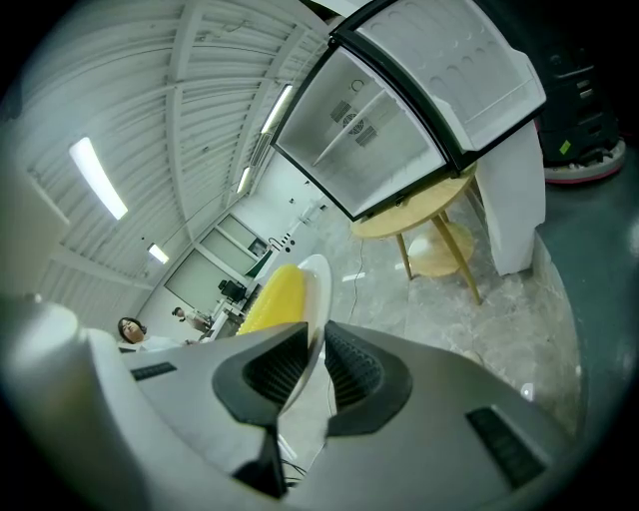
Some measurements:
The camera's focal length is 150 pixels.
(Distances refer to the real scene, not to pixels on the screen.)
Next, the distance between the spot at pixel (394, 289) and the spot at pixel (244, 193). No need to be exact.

~561 centimeters

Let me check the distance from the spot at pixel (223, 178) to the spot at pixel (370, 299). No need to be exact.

~447 centimeters

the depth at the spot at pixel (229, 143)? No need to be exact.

~255 centimeters

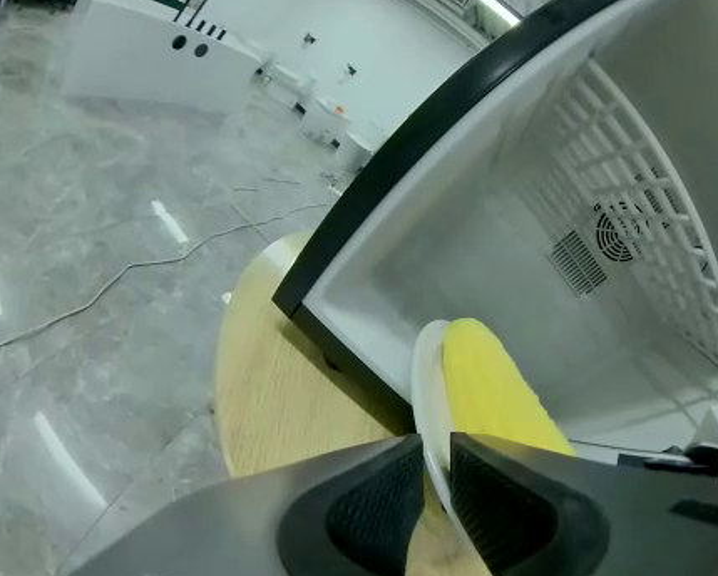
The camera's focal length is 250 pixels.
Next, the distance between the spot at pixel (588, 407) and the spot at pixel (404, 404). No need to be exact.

~31 centimeters

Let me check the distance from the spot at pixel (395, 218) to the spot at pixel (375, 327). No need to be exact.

~9 centimeters

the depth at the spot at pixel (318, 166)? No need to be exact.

~271 centimeters

